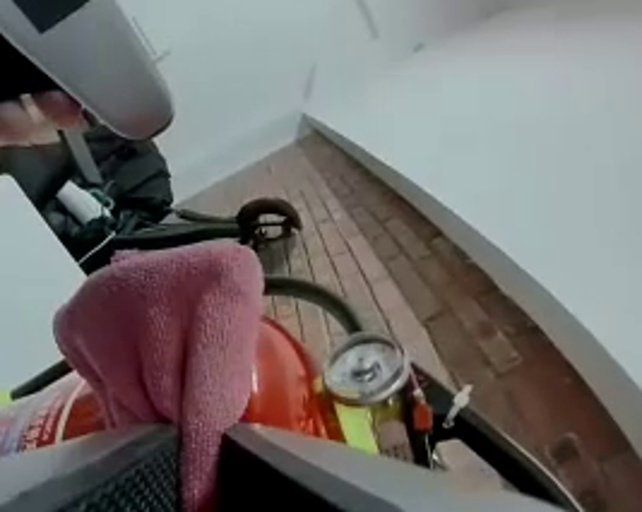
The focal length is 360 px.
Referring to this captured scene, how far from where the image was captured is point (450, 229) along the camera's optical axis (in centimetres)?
78.2

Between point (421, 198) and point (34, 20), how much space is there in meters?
0.869

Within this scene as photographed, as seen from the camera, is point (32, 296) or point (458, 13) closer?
point (32, 296)

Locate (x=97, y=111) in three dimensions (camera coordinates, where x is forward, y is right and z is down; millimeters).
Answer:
(98, -71, -49)

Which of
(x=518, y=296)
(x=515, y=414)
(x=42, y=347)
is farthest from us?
(x=518, y=296)

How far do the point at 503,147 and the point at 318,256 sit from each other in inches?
21.50

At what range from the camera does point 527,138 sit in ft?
2.701

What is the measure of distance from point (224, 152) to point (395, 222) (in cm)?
171.9

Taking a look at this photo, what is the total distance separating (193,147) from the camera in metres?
2.366

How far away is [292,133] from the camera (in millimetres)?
2457

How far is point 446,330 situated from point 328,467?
646 mm

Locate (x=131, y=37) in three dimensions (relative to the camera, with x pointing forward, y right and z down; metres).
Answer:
(0.087, -0.052, -0.066)

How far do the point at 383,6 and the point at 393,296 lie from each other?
2326 millimetres

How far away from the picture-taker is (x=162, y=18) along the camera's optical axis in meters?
1.948

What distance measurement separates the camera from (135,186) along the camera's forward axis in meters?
1.178

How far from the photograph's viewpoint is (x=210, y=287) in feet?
0.346

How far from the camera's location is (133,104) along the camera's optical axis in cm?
10.4

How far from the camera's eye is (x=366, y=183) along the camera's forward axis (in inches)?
52.89

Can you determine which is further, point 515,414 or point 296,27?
point 296,27

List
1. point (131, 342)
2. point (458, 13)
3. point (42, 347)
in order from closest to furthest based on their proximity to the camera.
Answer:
point (131, 342) < point (42, 347) < point (458, 13)

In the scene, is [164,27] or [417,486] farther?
[164,27]

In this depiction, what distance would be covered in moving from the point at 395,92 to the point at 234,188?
1.003 meters

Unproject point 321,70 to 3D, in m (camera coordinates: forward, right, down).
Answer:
(2.384, 0.051, -1.259)
